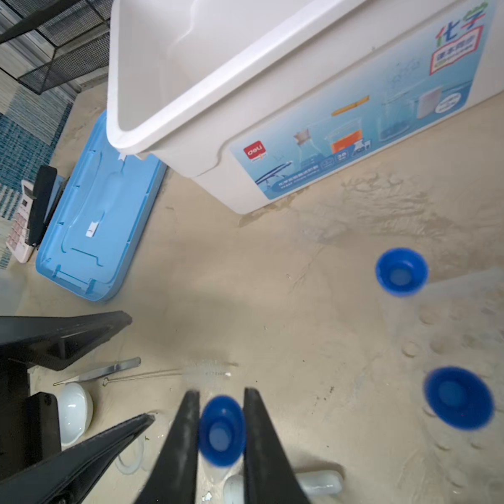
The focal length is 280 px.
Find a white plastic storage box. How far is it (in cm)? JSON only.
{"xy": [261, 93], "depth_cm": 18.8}
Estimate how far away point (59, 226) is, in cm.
54.4
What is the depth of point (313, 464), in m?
0.229
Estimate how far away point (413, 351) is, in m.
0.220
